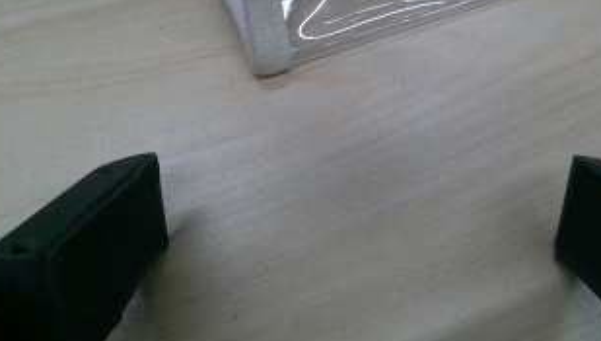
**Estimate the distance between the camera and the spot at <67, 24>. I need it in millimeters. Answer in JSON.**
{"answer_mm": 134}

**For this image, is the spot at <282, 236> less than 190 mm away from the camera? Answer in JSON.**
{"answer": true}

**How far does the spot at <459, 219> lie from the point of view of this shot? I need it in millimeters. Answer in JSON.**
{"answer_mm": 102}

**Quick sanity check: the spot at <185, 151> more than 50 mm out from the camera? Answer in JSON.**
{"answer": true}

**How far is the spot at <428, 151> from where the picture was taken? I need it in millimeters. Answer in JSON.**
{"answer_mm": 109}

